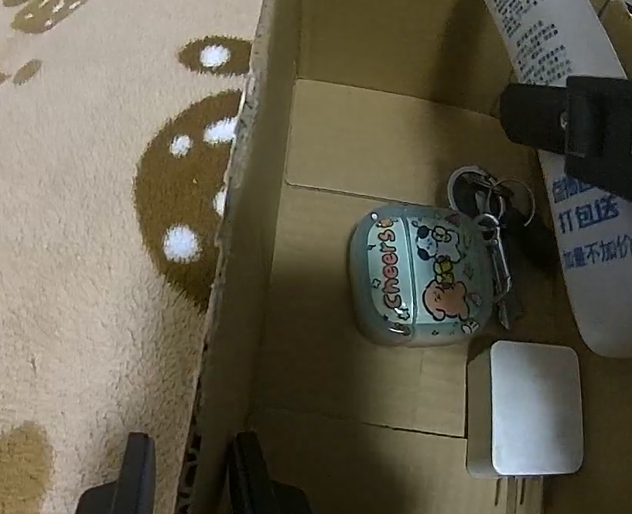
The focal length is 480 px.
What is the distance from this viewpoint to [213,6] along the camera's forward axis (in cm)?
27.8

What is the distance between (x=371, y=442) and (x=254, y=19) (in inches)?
9.59

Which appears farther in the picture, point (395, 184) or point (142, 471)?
point (395, 184)

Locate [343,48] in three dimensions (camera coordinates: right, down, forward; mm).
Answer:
(19, -102, 221)

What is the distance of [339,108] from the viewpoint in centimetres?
23.6

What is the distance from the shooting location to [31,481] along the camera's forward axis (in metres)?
0.151

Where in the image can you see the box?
[251,192]

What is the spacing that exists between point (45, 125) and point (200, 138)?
95 millimetres

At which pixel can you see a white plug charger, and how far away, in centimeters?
[534, 412], 16.3 centimeters

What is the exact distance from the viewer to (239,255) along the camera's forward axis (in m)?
0.105

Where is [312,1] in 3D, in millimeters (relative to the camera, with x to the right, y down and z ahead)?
(5, -115, 195)

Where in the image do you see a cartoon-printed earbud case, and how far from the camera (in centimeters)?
(421, 277), 17.5 centimeters

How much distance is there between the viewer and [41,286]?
0.188 metres

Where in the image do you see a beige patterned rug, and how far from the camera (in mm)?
(42,285), 189 mm

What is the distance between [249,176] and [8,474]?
0.159 meters

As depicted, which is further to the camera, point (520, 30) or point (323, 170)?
point (323, 170)

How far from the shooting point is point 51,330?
0.180m

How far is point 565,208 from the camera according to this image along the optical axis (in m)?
0.132

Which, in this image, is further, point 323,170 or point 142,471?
point 323,170

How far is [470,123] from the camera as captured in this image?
0.244m

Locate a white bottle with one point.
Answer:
(553, 14)

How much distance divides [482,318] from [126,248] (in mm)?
152
